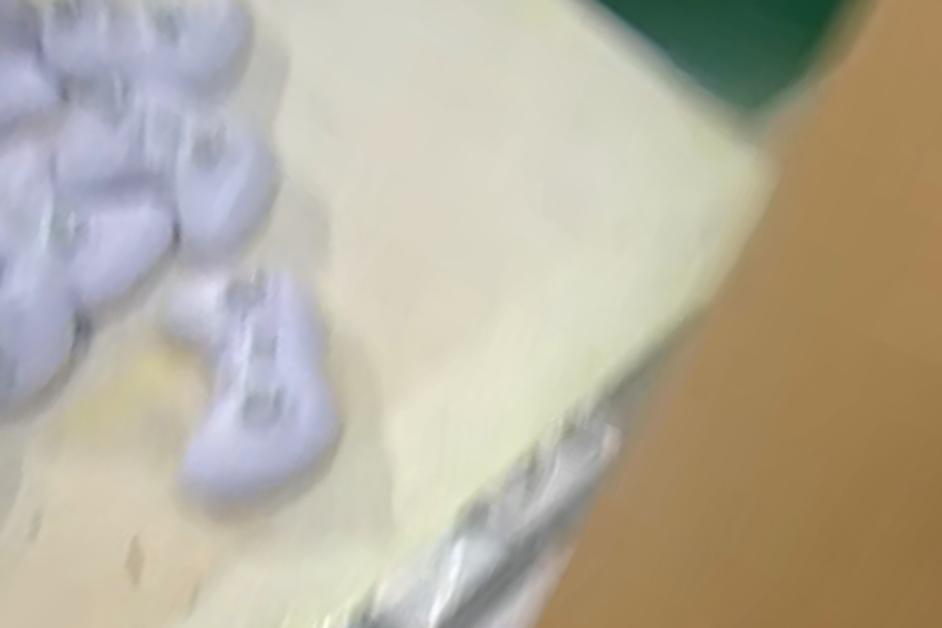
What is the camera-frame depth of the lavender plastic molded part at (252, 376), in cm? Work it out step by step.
Edges: (251, 272), (251, 506)
True size across the view: about 10.4 cm
Size in pixels = 506 - 272 = 234 px
Focal length: about 1180 px
Distance from the camera = focal length * true size / size in pixels = 1180 * 10.4 / 234 = 52.4 cm
